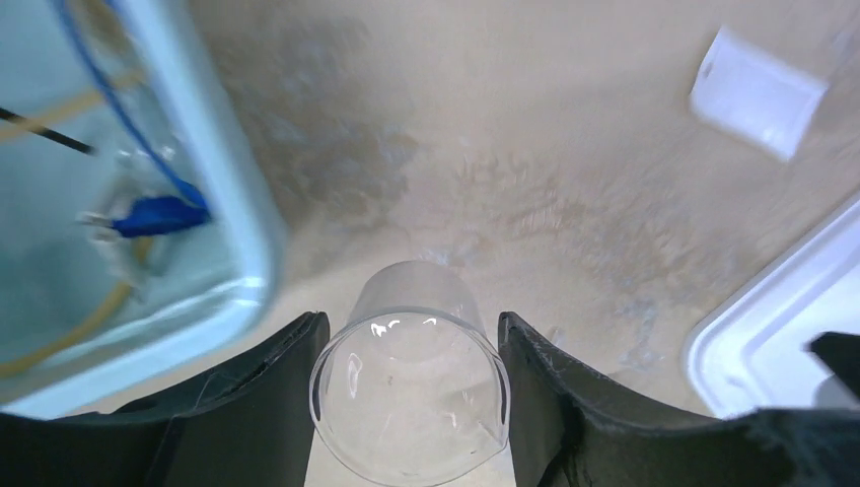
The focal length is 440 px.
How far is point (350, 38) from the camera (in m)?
0.29
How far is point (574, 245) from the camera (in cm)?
31.8
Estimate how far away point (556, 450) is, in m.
0.08
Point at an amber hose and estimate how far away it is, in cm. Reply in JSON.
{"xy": [84, 329], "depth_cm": 28.3}
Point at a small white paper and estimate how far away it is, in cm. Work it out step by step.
Location: (754, 96)
Opposite edges: (735, 134), (774, 57)
Size in the image = √((774 - 735)² + (134 - 57)²) = 86 px
Physical size ≈ 6.3 cm
Depth = focal length × physical size / size in the image = 440 × 6.3 / 86 = 32.2 cm
